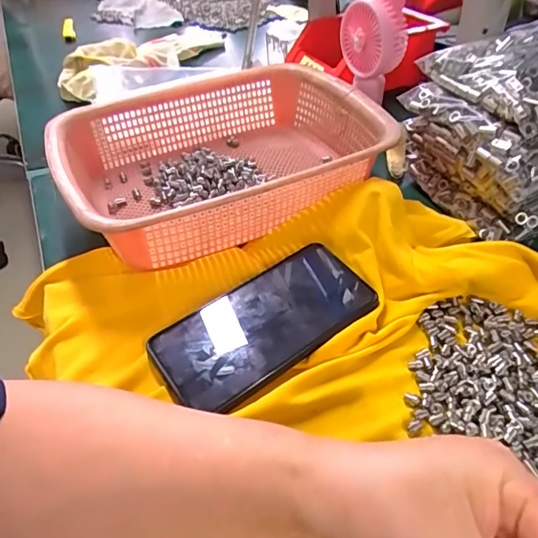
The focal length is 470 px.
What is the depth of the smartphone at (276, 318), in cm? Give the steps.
Edges: (167, 388), (358, 277)
Actual size across the line of sight ≈ 16.2 cm
Size in pixels = sqrt((358 - 167)^2 + (388 - 277)^2) = 221 px
Depth = focal length * actual size / size in pixels = 470 * 16.2 / 221 = 34.5 cm
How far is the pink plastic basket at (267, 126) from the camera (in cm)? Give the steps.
Edges: (66, 203), (398, 124)
Actual size across the line of sight ≈ 33.0 cm
Size in pixels = sqrt((398 - 66)^2 + (203 - 124)^2) = 341 px
Depth = focal length * actual size / size in pixels = 470 * 33.0 / 341 = 45.5 cm
